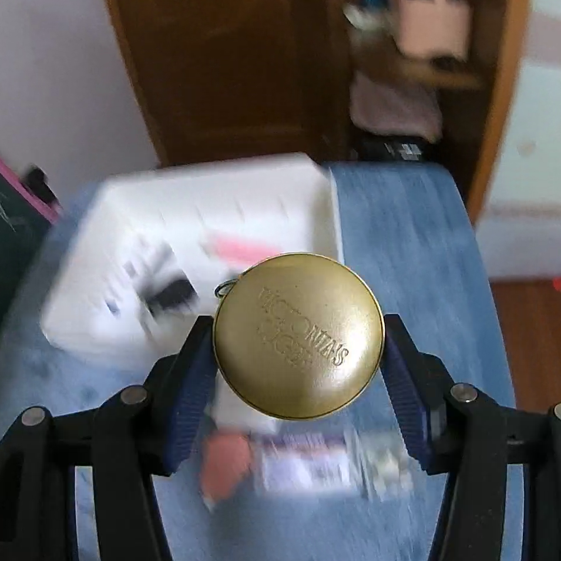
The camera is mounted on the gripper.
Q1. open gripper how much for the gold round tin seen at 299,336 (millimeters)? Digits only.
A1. 51

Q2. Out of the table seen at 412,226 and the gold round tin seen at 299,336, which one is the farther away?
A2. table

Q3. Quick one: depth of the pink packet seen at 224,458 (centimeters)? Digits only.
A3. 26.8

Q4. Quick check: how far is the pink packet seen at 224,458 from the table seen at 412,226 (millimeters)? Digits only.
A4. 343

